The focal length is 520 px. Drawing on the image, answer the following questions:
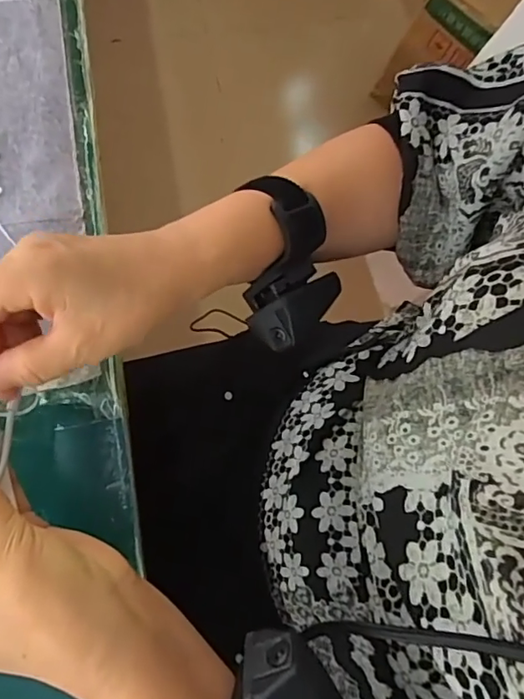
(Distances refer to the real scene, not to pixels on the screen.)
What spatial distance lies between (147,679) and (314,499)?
188 millimetres

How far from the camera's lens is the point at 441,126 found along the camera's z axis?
33.7 centimetres

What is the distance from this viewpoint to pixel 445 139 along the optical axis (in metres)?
0.33

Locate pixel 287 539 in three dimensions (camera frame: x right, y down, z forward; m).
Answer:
(0.011, 0.133, 0.402)

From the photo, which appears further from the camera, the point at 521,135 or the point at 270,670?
the point at 521,135

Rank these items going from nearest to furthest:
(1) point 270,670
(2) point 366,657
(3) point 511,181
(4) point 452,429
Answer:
(1) point 270,670 < (4) point 452,429 < (3) point 511,181 < (2) point 366,657

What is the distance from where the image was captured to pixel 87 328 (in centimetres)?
22.9

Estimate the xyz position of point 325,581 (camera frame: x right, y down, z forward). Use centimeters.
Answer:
(3.5, 15.2, 38.4)

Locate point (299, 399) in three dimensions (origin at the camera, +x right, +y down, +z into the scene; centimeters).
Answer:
(2.3, 3.6, 44.3)

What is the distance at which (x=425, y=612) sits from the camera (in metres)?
0.26

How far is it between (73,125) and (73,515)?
0.28 m

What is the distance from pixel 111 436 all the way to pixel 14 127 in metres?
0.25

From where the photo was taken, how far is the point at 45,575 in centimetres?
21.5

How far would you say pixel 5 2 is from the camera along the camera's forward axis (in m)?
0.38

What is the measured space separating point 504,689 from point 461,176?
0.804ft

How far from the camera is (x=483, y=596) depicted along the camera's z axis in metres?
0.23

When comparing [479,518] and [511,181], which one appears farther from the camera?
[511,181]

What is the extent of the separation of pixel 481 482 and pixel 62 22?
0.44 metres

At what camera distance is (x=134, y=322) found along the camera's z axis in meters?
0.24

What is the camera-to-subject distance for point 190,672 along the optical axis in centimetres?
24.5

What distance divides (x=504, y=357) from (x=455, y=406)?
0.122 ft

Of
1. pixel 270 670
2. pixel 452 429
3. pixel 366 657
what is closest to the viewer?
pixel 270 670
